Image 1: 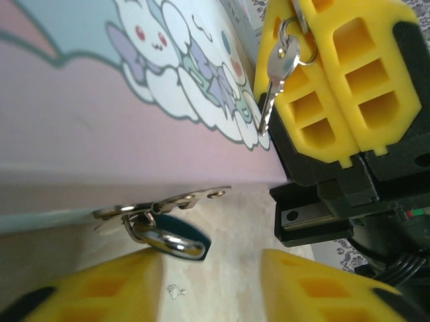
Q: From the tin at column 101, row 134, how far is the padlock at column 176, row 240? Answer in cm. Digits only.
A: 5.3
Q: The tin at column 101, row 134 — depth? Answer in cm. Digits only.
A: 3.5
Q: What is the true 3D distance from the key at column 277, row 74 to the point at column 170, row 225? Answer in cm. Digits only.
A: 5.9
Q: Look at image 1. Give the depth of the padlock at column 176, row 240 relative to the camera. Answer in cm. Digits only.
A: 8.0
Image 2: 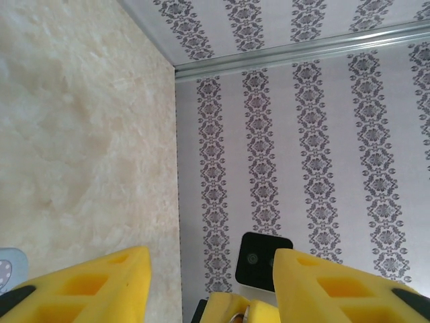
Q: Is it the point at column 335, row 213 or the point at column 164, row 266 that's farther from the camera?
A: point at column 335, row 213
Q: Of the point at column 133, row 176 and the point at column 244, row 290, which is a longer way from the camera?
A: point at column 133, row 176
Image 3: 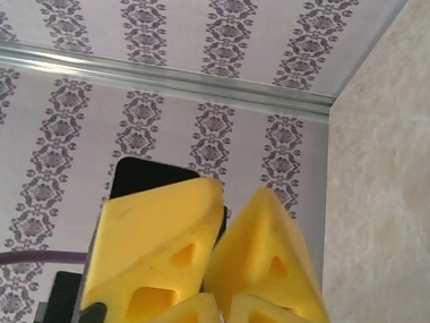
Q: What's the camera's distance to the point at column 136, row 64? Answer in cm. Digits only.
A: 82.7
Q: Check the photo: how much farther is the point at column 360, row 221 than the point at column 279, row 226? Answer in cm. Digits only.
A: 46.5
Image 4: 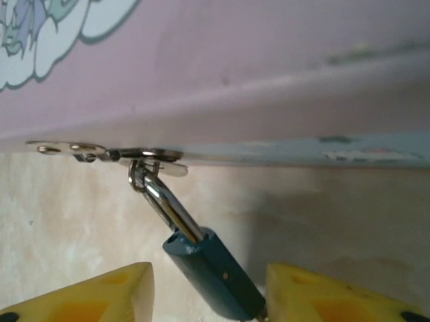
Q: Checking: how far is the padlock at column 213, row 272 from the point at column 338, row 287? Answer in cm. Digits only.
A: 3.1
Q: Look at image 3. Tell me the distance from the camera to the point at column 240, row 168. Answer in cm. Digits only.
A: 80.9
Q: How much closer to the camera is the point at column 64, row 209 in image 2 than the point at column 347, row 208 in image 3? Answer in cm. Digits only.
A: 32.8
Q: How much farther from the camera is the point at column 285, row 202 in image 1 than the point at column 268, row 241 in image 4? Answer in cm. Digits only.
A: 3.7
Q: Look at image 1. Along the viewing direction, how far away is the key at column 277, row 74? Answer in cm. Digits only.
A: 8.5
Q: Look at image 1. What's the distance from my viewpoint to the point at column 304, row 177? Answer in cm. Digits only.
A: 10.0
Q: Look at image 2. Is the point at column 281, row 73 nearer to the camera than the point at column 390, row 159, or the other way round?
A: point at column 390, row 159
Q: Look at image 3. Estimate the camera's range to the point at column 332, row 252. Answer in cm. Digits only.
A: 66.5
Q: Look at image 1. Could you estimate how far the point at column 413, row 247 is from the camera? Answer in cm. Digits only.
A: 11.6
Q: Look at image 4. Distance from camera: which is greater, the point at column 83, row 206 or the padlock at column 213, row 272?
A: point at column 83, row 206
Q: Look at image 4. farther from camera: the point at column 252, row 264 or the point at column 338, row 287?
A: point at column 252, row 264
